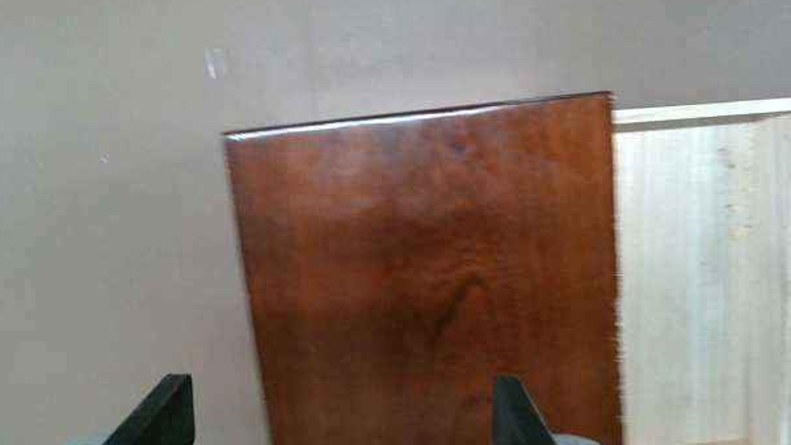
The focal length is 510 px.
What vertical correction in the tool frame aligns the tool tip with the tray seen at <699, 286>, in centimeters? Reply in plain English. The up/down offset of the tray seen at <699, 286> from the tool axis, in the gripper's frame, is 3.9 cm down.
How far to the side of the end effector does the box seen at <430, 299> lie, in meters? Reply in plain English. The horizontal offset in the image from the tool tip to the box seen at <430, 299> is 0.048 m to the right.
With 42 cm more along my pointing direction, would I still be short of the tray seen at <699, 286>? No.
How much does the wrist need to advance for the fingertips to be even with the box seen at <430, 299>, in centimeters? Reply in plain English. The gripper's remaining advance to be level with the box seen at <430, 299> is 18.4 cm.
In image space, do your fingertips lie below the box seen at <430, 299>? Yes.
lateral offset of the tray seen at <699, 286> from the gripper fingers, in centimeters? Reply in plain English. Measured sideways from the fingers, the position of the tray seen at <699, 286> is 29.6 cm to the right.
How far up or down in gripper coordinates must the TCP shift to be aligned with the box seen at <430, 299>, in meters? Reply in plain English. The gripper's vertical error to the box seen at <430, 299>, expressed in its own frame, is 0.022 m down.
